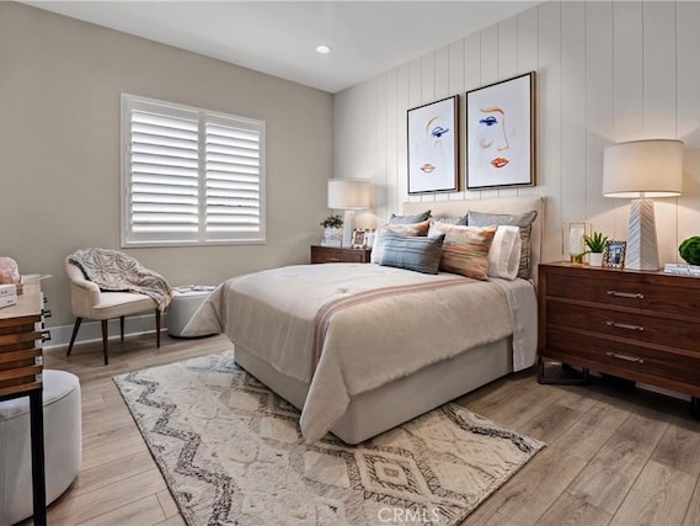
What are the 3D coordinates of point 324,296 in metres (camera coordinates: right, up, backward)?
(-0.13, -0.17, -2.01)

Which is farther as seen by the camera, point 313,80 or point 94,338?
point 313,80

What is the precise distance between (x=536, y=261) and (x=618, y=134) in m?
1.04

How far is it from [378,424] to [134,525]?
3.43 feet

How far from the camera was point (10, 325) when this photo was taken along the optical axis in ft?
3.39

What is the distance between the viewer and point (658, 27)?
2.39m

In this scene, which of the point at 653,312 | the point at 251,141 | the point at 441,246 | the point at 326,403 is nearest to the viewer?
the point at 326,403

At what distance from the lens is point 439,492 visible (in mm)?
1533

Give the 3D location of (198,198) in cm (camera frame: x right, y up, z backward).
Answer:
(-160, 68, -419)

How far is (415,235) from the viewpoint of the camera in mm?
3203

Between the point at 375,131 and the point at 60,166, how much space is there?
3106 mm

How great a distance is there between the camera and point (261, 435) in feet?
6.49

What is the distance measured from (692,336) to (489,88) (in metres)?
2.43

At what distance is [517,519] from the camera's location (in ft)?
4.55

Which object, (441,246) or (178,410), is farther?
(441,246)

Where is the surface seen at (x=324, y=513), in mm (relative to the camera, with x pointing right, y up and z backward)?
(-92, -914, -1426)

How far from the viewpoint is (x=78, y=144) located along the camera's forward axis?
354 centimetres

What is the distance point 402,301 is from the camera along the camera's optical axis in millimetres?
2014

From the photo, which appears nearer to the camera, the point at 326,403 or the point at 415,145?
the point at 326,403

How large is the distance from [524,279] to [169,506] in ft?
8.55

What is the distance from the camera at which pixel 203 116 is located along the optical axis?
4.16m

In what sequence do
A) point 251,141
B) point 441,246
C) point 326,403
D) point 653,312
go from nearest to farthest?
point 326,403, point 653,312, point 441,246, point 251,141

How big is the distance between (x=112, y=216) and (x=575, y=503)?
406cm
